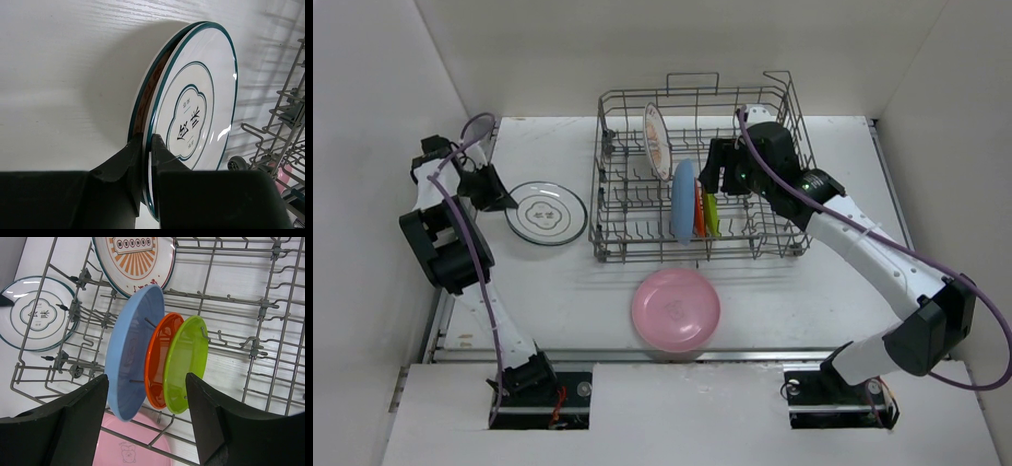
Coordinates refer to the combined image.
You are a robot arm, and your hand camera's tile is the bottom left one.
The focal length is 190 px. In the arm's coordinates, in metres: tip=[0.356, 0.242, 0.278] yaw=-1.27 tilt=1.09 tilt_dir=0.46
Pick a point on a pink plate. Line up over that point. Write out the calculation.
Pink plate: at (128, 447)
Going straight down, the gripper lands at: (172, 381)
Offset right in the image ≈ -0.130 m
Offset up in the image ≈ -0.128 m
Image right, in the arm's axes = (cos(yaw), sin(yaw)) = (cos(-1.27), sin(-1.27)) = (0.296, -0.955)
Image up, in the arm's axes = (-sin(yaw), cos(yaw)) = (0.955, 0.296)
Move = offset right × image right + offset up × image up = -0.130 × (0.296, -0.955) + (-0.128) × (0.955, 0.296) = (-0.161, 0.086) m
Target = tip + move = (0.356, 0.242) + (-0.161, 0.086) = (0.195, 0.328) m
Distance to move = √((-0.161)² + 0.086²) = 0.183 m
Already lined up (within 0.02 m)? 0.183 ≥ 0.02, so no
